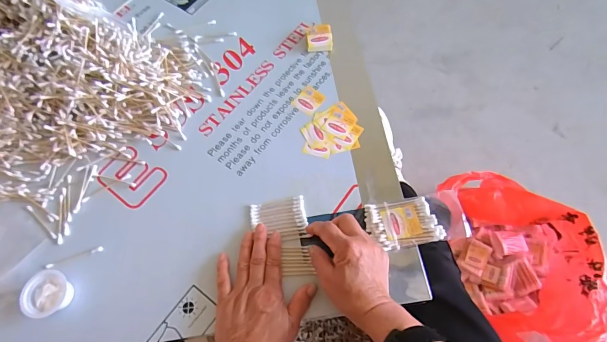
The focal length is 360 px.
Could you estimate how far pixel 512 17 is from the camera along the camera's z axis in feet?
4.05

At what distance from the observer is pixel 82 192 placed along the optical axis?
0.51 metres

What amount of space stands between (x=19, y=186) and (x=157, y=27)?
13.39 inches

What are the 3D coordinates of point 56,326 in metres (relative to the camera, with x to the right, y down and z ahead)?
(-0.301, 0.189, 0.433)

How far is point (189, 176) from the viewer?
51.3cm

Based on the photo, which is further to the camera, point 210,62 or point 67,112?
point 210,62

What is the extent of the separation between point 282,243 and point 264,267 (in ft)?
0.14

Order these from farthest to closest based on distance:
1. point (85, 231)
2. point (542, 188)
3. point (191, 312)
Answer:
point (542, 188) → point (85, 231) → point (191, 312)

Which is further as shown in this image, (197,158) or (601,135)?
(601,135)

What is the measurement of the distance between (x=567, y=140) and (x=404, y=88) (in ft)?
1.54

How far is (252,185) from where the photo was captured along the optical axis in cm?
50.5

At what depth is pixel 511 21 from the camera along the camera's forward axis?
1.23 metres

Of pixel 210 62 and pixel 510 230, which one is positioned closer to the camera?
pixel 210 62

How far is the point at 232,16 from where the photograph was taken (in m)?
0.65

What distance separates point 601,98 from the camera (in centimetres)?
105.9

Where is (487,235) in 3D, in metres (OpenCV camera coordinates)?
(0.427, 0.150, 0.827)

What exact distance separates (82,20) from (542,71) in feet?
4.06

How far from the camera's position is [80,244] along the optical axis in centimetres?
48.0

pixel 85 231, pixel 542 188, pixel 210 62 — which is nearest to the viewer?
pixel 85 231

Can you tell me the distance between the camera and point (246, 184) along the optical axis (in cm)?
50.7

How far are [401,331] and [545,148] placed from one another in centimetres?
90.5

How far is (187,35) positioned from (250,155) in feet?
0.89

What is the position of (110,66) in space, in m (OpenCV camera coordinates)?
(-0.283, -0.153, 0.522)
